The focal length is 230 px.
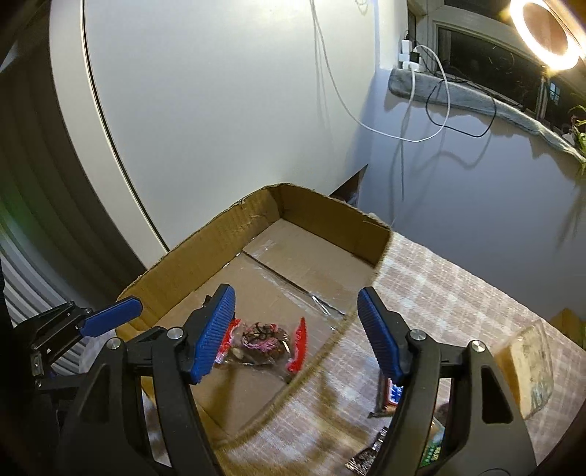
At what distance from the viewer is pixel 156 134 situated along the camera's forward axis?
0.661 ft

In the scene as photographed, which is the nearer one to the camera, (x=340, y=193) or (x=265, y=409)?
(x=265, y=409)

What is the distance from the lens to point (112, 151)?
0.164 meters

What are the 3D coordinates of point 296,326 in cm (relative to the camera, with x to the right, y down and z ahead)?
(0.2, 9.3, 20.7)

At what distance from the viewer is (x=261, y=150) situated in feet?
1.104

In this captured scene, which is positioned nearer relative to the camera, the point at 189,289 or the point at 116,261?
the point at 189,289

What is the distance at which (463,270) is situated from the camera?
234mm

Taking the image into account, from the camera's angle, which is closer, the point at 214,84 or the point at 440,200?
the point at 214,84

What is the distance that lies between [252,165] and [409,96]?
45.4cm

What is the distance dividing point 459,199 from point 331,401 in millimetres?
620

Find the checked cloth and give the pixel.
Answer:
[457,293]

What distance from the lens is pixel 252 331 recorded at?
0.179 m

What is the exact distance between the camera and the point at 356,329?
0.668 feet

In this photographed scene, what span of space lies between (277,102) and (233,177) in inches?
5.40

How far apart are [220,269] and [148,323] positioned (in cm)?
11.2

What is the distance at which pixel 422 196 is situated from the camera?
0.610m

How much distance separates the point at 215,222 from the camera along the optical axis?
244mm

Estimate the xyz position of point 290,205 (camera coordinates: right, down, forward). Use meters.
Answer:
(-0.004, -0.035, 0.299)
